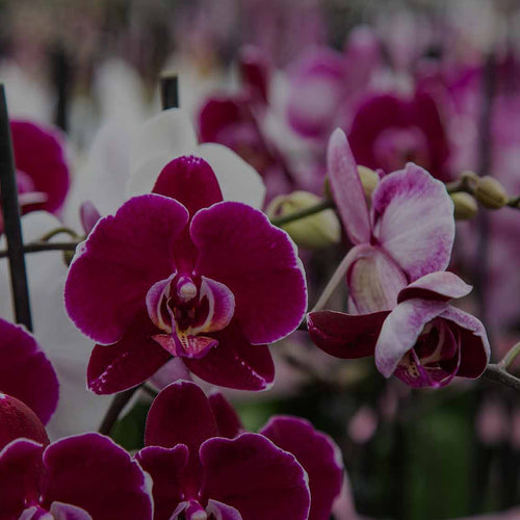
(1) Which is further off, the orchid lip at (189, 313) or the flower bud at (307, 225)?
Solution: The flower bud is the more distant one.
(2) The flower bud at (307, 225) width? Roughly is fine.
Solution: Probably around 21 millimeters.
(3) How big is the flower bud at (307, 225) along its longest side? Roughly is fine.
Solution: Looks like 33 millimeters.
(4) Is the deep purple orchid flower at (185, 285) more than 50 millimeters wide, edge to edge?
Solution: Yep
